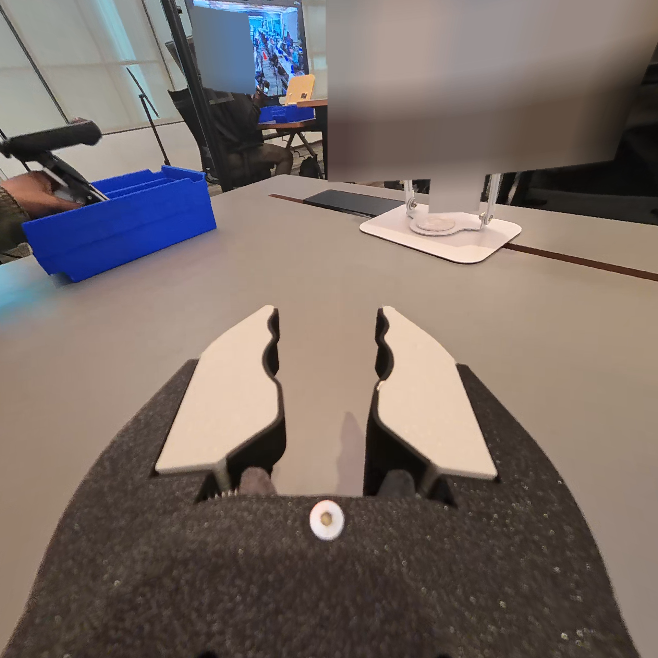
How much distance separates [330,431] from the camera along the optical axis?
0.710 ft

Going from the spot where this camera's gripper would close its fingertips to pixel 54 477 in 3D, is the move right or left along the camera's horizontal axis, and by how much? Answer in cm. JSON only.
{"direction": "left", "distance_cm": 20.9}

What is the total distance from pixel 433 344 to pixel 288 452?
0.504 ft

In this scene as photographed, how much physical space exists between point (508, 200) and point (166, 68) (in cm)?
530.2

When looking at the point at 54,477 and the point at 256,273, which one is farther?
the point at 256,273

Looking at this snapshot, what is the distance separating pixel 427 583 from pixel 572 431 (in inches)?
8.88

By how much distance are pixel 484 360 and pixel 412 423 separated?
0.719ft

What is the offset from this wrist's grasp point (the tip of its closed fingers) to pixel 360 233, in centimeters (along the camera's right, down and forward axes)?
(5.6, -16.2, 35.0)

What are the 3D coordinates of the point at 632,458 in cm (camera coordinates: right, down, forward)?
(20.0, 8.5, 18.1)

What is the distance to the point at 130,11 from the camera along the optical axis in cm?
353.0

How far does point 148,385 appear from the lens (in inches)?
10.70

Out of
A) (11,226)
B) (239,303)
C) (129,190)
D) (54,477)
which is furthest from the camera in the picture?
(129,190)

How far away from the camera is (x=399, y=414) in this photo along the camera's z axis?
7.4 cm

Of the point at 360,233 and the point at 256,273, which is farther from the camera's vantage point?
the point at 360,233

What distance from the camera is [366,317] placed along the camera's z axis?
1.043 feet

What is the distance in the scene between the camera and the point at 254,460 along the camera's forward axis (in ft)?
0.222

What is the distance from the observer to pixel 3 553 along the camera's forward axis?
176 mm

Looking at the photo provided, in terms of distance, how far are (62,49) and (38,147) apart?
5023 mm

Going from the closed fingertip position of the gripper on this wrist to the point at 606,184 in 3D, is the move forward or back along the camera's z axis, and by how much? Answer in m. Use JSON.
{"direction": "forward", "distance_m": 0.707}

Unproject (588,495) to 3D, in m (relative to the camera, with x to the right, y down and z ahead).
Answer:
(0.158, 0.102, 0.168)

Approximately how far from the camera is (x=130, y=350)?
1.033 ft

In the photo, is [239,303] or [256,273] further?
[256,273]

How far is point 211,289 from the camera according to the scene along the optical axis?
0.397 meters

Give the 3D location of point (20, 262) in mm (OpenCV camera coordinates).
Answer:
(-610, -131, 545)

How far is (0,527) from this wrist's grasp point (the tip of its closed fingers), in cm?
26.9

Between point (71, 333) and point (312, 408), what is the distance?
34.0 cm

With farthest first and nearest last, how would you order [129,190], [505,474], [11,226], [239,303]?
[129,190]
[11,226]
[239,303]
[505,474]
